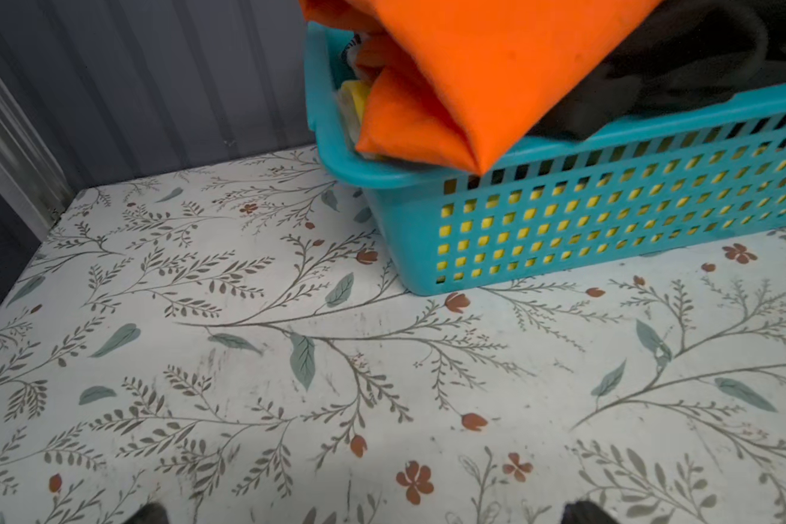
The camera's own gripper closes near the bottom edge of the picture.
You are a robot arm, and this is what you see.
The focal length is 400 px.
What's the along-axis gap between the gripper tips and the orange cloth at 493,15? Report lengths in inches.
3.4 inches.

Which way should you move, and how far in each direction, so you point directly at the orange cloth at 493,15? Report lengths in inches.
1.6 inches right; 4.1 inches up.

